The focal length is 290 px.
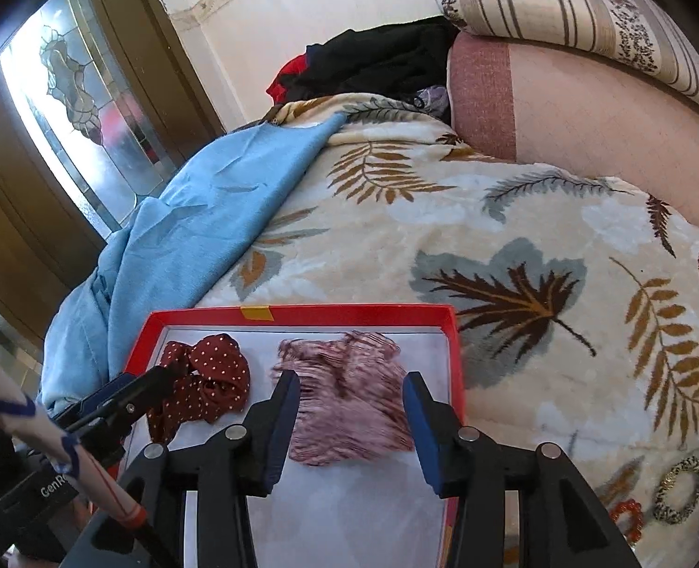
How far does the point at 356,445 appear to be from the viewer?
13.2 cm

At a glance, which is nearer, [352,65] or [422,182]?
[422,182]

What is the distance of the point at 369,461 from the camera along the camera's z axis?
0.446 feet

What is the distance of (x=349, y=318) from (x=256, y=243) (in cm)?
16.9

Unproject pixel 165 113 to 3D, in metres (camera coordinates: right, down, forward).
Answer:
(-0.616, -0.589, 0.687)

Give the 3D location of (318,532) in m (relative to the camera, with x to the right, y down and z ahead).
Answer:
(-0.018, 0.136, 0.113)

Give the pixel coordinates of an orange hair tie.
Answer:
[628, 518]

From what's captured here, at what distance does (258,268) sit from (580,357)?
0.929ft

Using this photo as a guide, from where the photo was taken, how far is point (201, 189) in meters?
0.423

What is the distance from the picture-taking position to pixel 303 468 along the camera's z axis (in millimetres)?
139

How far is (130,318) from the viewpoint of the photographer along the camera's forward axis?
24.3 cm

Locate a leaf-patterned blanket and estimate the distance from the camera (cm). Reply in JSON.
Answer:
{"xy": [518, 224], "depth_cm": 22.9}

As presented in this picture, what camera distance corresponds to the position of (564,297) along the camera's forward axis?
0.561 feet

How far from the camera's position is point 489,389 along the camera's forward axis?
0.149 m

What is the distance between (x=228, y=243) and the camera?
0.300m

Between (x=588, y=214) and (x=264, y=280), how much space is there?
0.338 metres

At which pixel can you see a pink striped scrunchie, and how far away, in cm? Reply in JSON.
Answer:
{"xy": [351, 401], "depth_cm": 14.2}

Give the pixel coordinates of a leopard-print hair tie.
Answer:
[681,490]

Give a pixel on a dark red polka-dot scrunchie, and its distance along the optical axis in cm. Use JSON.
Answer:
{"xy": [211, 378], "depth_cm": 16.0}

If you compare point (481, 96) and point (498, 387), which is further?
point (481, 96)

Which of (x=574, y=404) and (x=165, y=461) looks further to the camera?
(x=574, y=404)

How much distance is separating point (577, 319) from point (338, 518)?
0.204 meters
